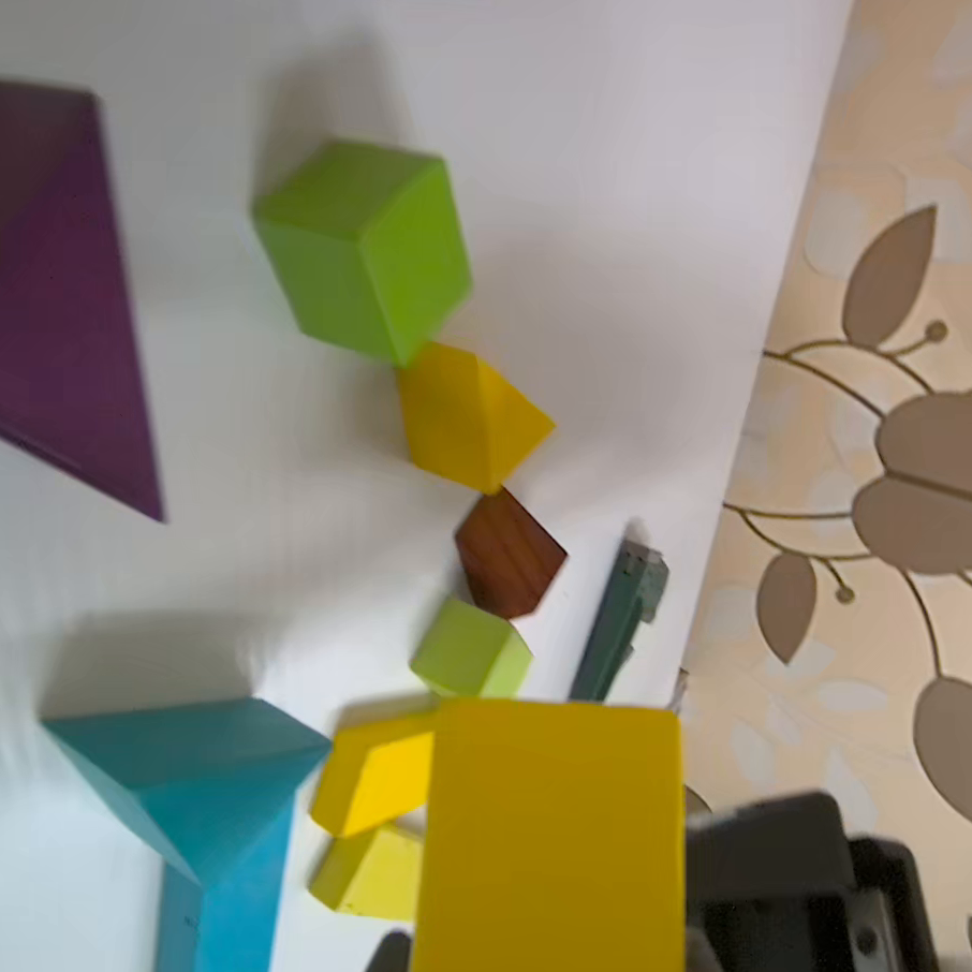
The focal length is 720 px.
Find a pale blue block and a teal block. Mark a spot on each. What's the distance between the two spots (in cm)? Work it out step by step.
Pale blue block: pixel (218, 924), depth ≈ 18.8 cm
Teal block: pixel (196, 771), depth ≈ 14.5 cm
Gap across the image ≈ 5.1 cm
Depth gap = 18.8 - 14.5 = 4.3 cm
Total distance = √(gap across the image² + depth gap²) = √(5.1² + 4.3²) = 6.7 cm
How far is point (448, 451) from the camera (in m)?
0.210
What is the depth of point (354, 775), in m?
0.228
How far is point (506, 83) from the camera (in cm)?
20.5
